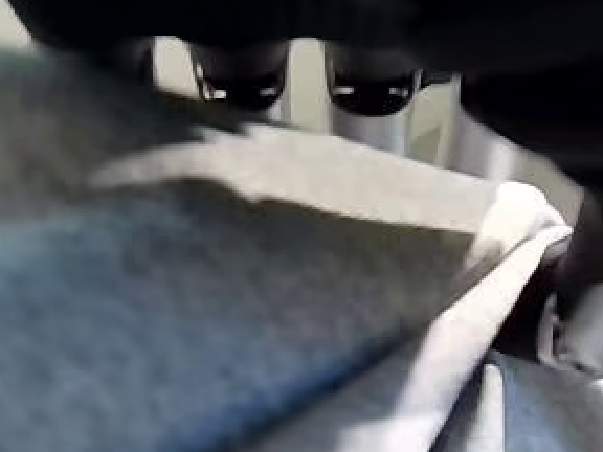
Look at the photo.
Report the depth value at the surface at [591, 206]. (in centimetres) Round it. Digits only.
8

Which is nearer in depth, the surface at [277, 243] or the surface at [132, 436]?
surface at [132, 436]

Note to self: check how much farther the surface at [243, 183] is from the camera than the surface at [354, 19]. (in centimetres) Round it. Digits only.
4

